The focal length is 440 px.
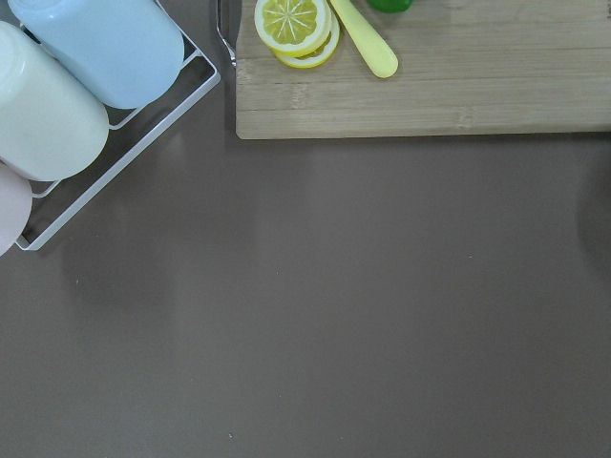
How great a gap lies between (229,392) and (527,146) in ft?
1.050

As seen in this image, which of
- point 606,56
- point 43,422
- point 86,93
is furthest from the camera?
point 43,422

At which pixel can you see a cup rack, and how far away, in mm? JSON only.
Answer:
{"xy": [125, 158], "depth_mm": 377}

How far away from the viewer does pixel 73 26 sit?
0.233 metres

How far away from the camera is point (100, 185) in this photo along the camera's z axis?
1.248 ft

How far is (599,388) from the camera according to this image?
353mm

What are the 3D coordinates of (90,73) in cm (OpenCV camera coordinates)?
(-12.8, -9.4, 26.4)

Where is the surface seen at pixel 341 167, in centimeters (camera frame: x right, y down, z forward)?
(3.0, -5.4, 37.4)

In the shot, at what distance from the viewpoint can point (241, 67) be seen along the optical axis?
36.9 centimetres

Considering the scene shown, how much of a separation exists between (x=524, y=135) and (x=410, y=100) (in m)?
0.100

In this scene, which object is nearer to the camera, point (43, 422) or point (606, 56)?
point (606, 56)

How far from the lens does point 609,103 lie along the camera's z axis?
1.149 ft

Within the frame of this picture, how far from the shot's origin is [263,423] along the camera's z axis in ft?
1.205

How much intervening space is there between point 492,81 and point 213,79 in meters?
0.230

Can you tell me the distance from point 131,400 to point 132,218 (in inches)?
6.05

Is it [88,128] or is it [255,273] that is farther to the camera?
[255,273]

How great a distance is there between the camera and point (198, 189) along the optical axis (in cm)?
38.0

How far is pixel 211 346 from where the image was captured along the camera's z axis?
373 millimetres
